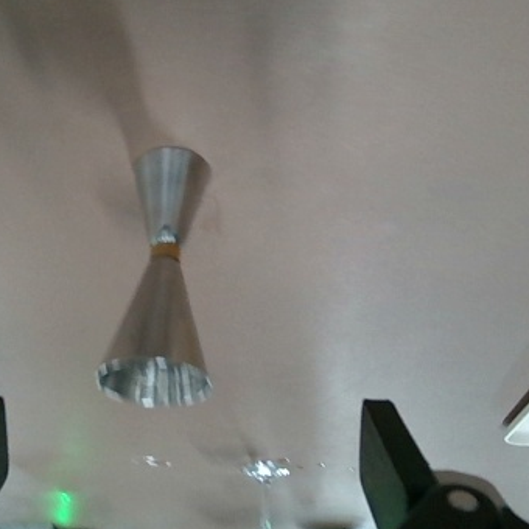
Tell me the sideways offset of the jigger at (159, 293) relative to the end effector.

1.6cm to the left.

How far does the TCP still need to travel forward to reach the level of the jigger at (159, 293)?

9.6cm.

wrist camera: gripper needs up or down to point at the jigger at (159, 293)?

Up.

